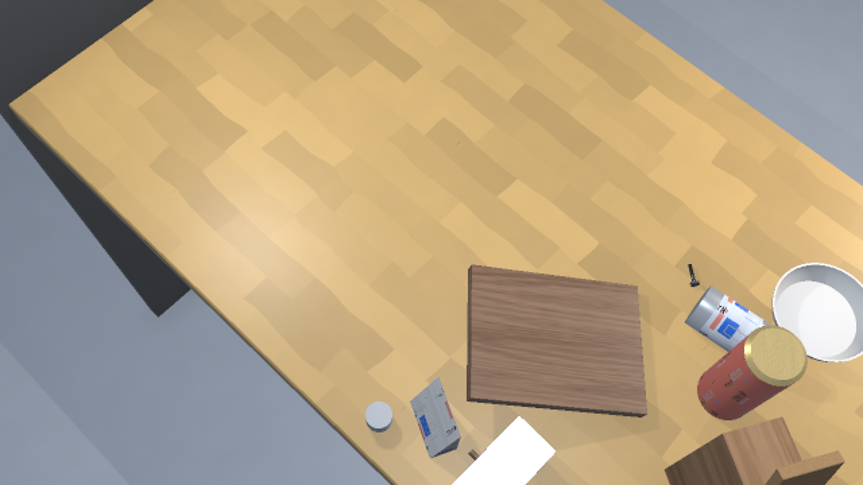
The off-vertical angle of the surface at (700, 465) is 0 deg.
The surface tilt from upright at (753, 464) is 90 deg.
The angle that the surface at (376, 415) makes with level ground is 0 deg.
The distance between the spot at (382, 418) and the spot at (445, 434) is 6.3 cm.
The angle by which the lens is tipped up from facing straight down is 25 deg.
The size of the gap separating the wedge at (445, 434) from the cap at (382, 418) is 2.0 cm.
